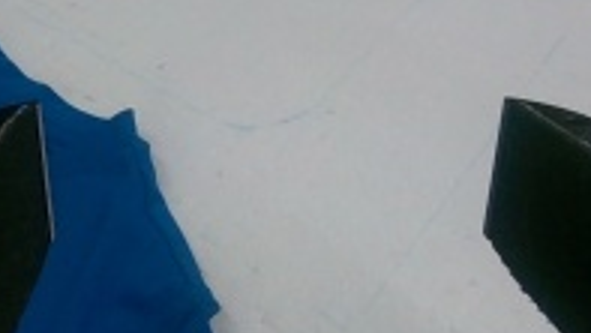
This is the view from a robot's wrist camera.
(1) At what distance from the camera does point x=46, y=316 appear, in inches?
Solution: It's 8.5 inches away.
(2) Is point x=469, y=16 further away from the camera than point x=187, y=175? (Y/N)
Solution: Y.
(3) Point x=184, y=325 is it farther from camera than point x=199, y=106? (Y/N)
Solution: N.
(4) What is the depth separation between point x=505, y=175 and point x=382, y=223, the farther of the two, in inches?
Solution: That's about 5.8 inches.
